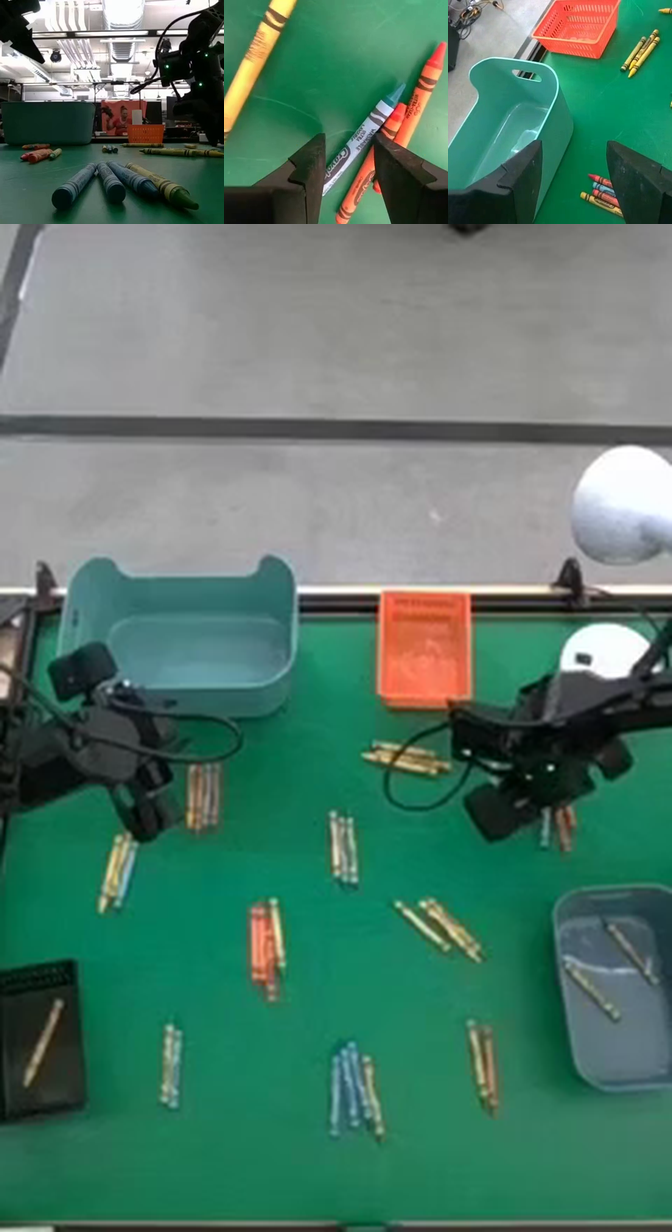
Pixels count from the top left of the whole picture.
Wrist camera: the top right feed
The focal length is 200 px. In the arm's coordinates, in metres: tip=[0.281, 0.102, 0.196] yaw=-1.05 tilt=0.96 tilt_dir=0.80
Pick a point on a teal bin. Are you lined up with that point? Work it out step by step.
Teal bin: at (511, 134)
Spot straight below the gripper: (621, 202)
Offset right in the image: about -0.182 m
Offset up in the image: about 0.130 m
Image right, in the arm's axes = (cos(yaw), sin(yaw)) = (cos(-1.05), sin(-1.05)) = (0.498, -0.867)
Image up, in the arm's axes = (-sin(yaw), cos(yaw)) = (0.867, 0.498)
Move = offset right * image right + offset up * image up = -0.182 * (0.498, -0.867) + 0.130 * (0.867, 0.498) = (0.022, 0.223) m
Target = tip + move = (0.281, 0.102) + (0.022, 0.223) = (0.303, 0.325) m
Distance to move = sqrt(0.022^2 + 0.223^2) = 0.224 m
Lined up (within 0.02 m)? 0.224 >= 0.02, so no
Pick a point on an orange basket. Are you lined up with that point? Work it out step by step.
Orange basket: at (580, 28)
Spot straight below the gripper: (621, 202)
Offset right in the image: about -0.024 m
Offset up in the image: about 0.355 m
Image right, in the arm's axes = (cos(yaw), sin(yaw)) = (cos(-1.05), sin(-1.05)) = (0.498, -0.867)
Image up, in the arm's axes = (-sin(yaw), cos(yaw)) = (0.867, 0.498)
Move = offset right * image right + offset up * image up = -0.024 * (0.498, -0.867) + 0.355 * (0.867, 0.498) = (0.296, 0.198) m
Target = tip + move = (0.281, 0.102) + (0.296, 0.198) = (0.577, 0.300) m
Distance to move = sqrt(0.296^2 + 0.198^2) = 0.356 m
Lined up (within 0.02 m)? 0.356 >= 0.02, so no
